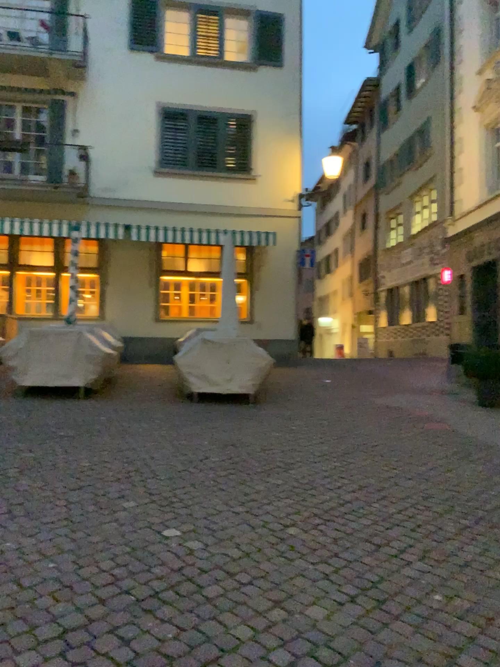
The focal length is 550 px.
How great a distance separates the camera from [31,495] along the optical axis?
12.4 feet

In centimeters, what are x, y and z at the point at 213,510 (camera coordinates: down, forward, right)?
(123, 368, -24)

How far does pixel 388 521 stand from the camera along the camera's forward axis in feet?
11.9

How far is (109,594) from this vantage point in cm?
260

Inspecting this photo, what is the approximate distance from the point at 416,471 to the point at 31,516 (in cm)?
306

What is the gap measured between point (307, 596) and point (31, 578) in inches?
52.8

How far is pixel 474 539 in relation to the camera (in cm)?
339

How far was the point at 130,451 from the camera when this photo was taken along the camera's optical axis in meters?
4.87

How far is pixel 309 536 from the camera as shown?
3350mm

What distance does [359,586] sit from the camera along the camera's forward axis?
2779mm

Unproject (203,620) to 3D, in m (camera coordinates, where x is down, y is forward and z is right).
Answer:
(1.28, 2.42, -0.20)

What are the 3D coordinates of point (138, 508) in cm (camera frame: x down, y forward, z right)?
(120, 364, -73)

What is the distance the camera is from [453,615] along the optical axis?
256cm

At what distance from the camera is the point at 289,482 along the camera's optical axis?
4348 millimetres
